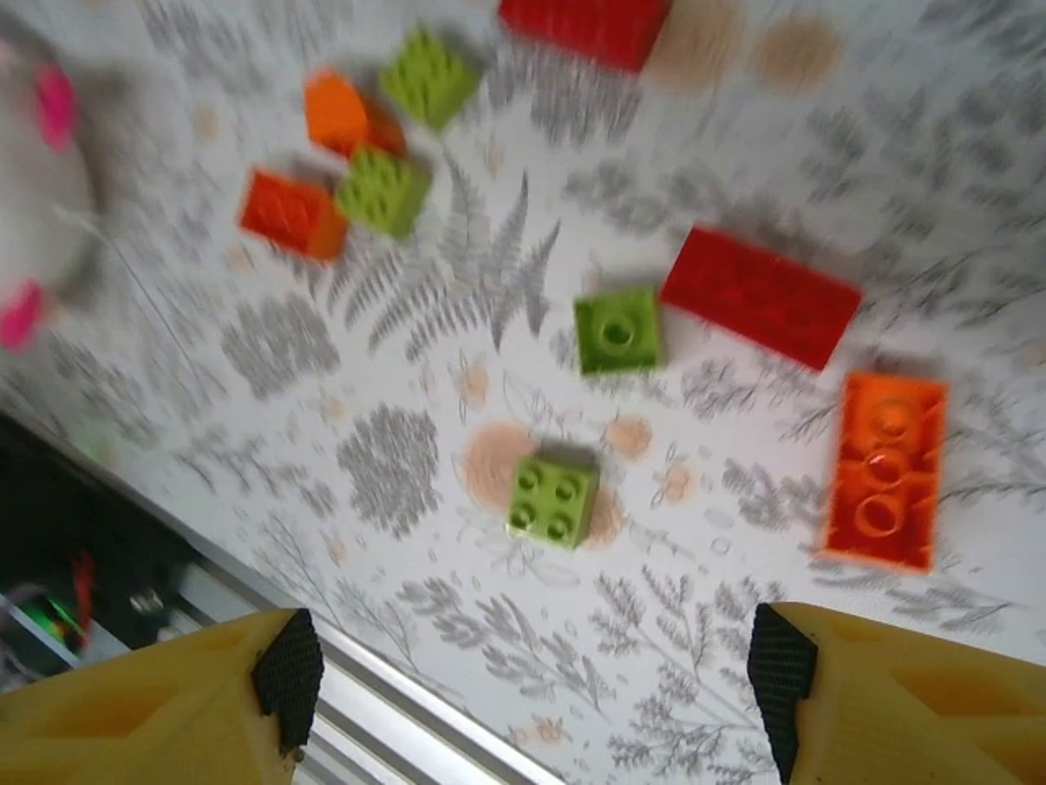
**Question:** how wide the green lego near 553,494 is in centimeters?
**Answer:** 3.2 centimeters

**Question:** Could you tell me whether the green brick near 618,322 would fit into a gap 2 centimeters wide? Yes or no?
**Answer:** no

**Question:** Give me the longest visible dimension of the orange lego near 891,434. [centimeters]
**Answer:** 6.3 centimeters

